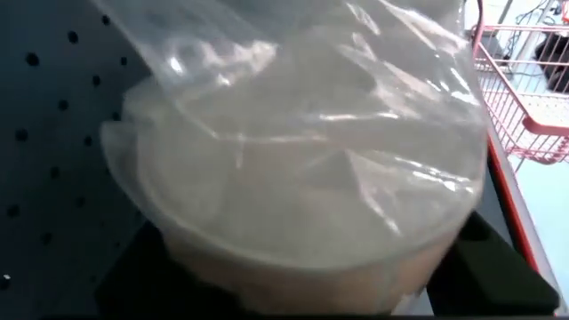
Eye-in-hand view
[request] depth from camera for pixel (x=100, y=177)
Use a full sentence.
[reply] Along the camera's viewing axis, pixel (x=100, y=177) is 20.4 centimeters out.
[request] Which has more distance from the camera: pixel (x=20, y=306) or pixel (x=103, y=84)? Use a full sentence.
[reply] Looking at pixel (x=103, y=84) and pixel (x=20, y=306), the one further back is pixel (x=103, y=84).
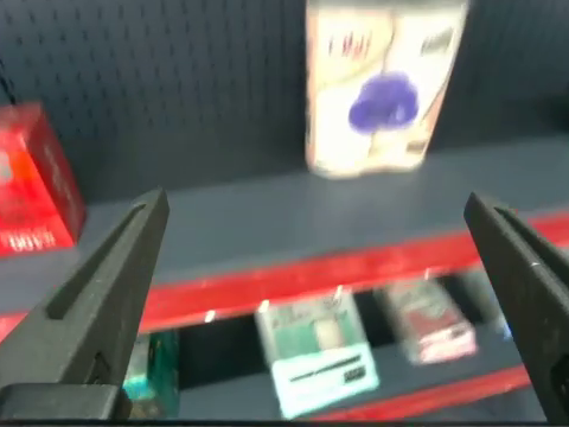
[request] depth from camera for the pack at (x=382, y=88)
Use a full sentence.
[reply] Along the camera's viewing axis, the pack at (x=382, y=88) is 40.7 centimeters out.
[request] Which has more distance from the camera: pixel (x=365, y=146) or pixel (x=370, y=384)? Use a full sentence.
[reply] Looking at pixel (x=370, y=384) and pixel (x=365, y=146), the one further back is pixel (x=370, y=384).
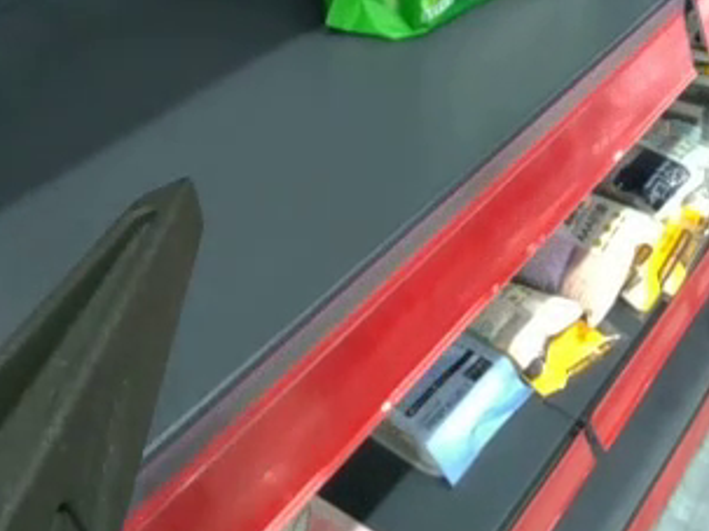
[request] depth from camera for the top shelf at (x=279, y=160)
Use a full sentence.
[reply] Along the camera's viewing axis, the top shelf at (x=279, y=160) is 33.1 centimeters out.
[request] Which has more distance from the camera: pixel (x=260, y=134) or pixel (x=207, y=309)? Use a full sentence.
[reply] Looking at pixel (x=207, y=309) and pixel (x=260, y=134), the one further back is pixel (x=260, y=134).
